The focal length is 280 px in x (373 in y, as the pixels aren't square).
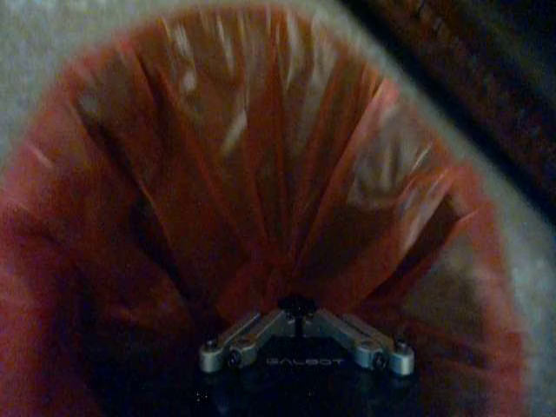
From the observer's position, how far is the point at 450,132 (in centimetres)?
64.5

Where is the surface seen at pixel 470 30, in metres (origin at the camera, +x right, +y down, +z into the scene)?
(0.324, -0.233, 0.486)

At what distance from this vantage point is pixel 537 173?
55.6 cm

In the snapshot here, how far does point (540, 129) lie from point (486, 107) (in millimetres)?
97

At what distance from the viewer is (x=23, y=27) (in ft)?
1.19

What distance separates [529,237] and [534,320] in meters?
0.15

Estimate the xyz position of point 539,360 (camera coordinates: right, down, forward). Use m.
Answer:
(0.500, 0.217, 0.547)

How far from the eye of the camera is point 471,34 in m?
0.49

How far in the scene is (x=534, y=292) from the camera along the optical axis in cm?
60.1

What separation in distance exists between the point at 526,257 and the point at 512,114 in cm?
26.3

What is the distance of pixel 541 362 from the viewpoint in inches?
21.54

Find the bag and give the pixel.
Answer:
[261, 174]

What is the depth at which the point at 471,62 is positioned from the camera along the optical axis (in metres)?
0.51

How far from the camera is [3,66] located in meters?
0.34

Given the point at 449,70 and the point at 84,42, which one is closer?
the point at 84,42

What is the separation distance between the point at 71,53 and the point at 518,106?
72.5 centimetres

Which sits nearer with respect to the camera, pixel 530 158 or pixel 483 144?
pixel 530 158

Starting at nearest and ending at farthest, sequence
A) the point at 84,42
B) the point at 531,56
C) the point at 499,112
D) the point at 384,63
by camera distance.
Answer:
the point at 84,42
the point at 531,56
the point at 499,112
the point at 384,63
